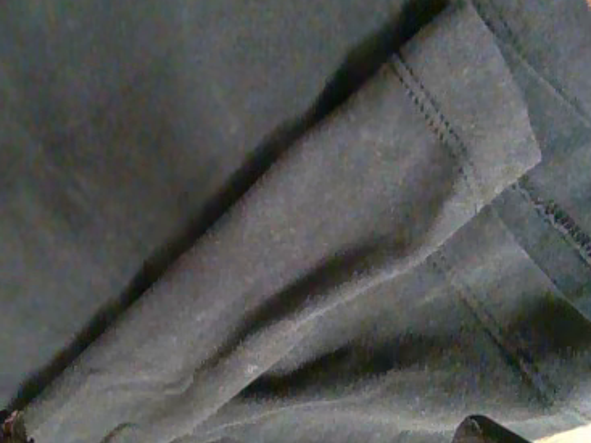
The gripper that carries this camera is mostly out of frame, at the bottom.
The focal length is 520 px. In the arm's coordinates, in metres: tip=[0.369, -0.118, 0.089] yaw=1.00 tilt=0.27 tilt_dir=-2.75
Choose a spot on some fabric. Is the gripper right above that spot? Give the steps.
Fabric: pixel (253, 211)
Where the gripper would land: (298, 282)
Error right in the picture ~ -0.015 m
Error up in the picture ~ 0.024 m
Picture right, in the arm's axes = (cos(yaw), sin(yaw)) = (cos(1.00), sin(1.00)) = (0.540, 0.841)
Picture up, in the arm's axes = (-sin(yaw), cos(yaw)) = (-0.841, 0.540)
Move = error right * picture right + error up * picture up = -0.015 * (0.540, 0.841) + 0.024 * (-0.841, 0.540) = (-0.028, 0.000) m
Goal = tip + move = (0.369, -0.118) + (-0.028, 0.000) = (0.341, -0.118) m
Distance to move = sqrt((-0.028)**2 + 0.000**2) = 0.028 m
Lined up (within 0.02 m)? 0.028 >= 0.02, so no
